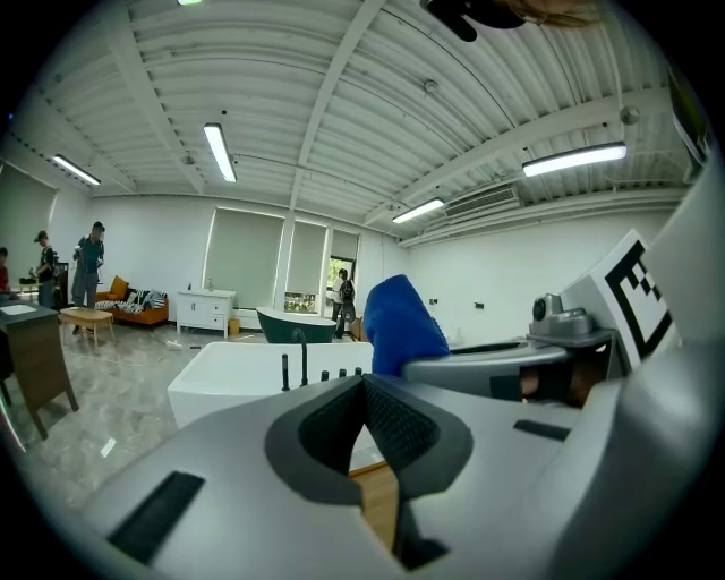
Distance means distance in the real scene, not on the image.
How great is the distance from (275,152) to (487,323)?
4280 millimetres

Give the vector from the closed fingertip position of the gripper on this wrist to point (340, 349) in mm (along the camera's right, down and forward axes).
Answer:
(-193, 444, 1306)

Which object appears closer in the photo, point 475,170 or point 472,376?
point 472,376

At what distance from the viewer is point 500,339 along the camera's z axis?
240.7 centimetres

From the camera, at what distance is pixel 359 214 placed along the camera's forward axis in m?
3.695

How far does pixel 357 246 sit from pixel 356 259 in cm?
34.6

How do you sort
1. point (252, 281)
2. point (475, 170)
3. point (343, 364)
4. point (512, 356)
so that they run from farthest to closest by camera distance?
point (252, 281) > point (475, 170) > point (343, 364) > point (512, 356)

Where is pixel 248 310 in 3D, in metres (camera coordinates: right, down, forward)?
(-2.275, 0.391, 3.061)

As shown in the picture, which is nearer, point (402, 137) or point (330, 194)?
point (402, 137)

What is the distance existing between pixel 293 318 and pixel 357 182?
7.703ft

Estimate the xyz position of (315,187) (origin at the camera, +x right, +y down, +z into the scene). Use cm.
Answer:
(-81.8, -183.5, 268.5)

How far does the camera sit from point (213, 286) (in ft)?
9.016

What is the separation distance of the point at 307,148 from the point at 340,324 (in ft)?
10.354

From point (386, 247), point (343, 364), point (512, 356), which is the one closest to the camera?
point (512, 356)

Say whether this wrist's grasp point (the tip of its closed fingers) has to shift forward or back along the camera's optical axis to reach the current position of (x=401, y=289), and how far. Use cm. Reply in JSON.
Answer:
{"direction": "forward", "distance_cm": 2.2}

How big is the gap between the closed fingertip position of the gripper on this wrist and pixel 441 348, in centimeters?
4.9

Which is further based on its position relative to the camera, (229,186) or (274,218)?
(274,218)

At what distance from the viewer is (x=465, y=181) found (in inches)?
81.77

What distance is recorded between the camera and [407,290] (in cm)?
13.2

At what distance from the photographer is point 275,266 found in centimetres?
334.7

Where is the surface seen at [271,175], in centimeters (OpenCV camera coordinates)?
(-146.6, -188.9, 226.0)

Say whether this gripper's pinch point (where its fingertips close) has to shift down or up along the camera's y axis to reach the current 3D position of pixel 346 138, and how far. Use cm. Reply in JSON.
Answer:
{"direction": "up", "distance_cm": 185.8}

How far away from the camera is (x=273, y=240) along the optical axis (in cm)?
328.2

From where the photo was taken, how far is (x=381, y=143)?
1659 millimetres

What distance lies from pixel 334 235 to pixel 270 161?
216.5cm

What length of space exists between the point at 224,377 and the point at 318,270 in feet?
10.721

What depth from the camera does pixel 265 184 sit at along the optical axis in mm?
2495
